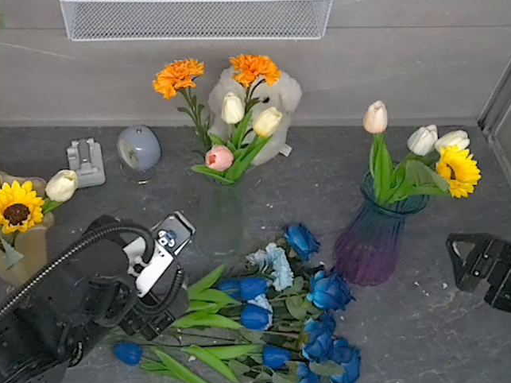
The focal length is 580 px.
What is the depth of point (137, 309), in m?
0.624
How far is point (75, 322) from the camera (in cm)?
51.6
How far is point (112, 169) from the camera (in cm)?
115.7
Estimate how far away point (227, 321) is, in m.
0.863
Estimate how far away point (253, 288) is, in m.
0.847
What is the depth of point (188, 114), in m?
0.858
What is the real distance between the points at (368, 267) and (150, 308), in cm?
46.7
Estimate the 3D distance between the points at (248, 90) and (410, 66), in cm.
49.2
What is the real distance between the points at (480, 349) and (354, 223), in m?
0.284
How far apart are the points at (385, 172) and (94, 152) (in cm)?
57.0
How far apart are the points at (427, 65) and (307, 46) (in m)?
0.253
